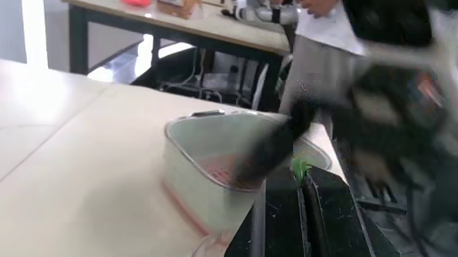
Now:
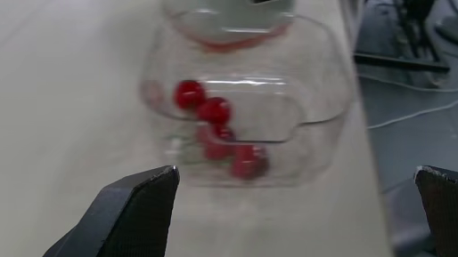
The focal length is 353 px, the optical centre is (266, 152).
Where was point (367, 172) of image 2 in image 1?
out of view
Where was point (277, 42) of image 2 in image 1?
hidden
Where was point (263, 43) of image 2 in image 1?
hidden
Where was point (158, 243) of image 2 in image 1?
on the gripper
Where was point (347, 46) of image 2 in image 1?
hidden
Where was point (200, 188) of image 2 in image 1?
out of view
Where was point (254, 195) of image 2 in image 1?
out of view
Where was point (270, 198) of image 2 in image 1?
out of view
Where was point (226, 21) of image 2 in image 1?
hidden
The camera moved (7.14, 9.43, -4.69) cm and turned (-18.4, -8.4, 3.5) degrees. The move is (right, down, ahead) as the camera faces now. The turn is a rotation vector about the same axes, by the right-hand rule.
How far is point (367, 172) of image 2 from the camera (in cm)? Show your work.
Same point in image 1: out of view, so can't triangulate
Depth ≈ 30.0 cm
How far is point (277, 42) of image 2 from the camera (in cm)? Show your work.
Same point in image 1: hidden, so can't triangulate
Depth ≈ 42.2 cm
